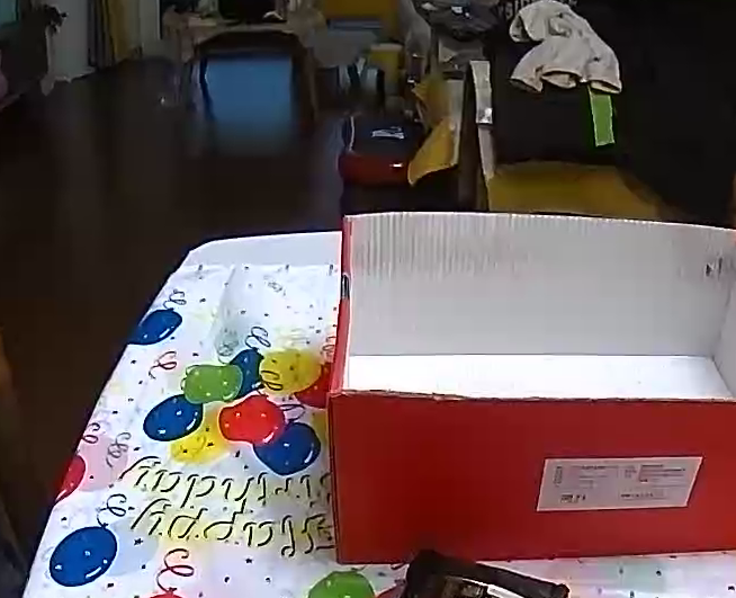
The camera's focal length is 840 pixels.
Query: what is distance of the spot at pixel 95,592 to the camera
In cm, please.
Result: About 41.2 cm.
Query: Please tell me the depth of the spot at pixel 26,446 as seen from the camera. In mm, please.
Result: About 711 mm.
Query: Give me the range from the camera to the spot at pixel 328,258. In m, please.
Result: About 0.745 m.
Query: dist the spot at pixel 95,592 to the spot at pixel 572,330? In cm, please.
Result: About 37.1 cm.
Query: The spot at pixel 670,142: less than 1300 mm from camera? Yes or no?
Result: No.
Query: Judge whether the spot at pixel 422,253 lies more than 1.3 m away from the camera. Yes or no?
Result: No.
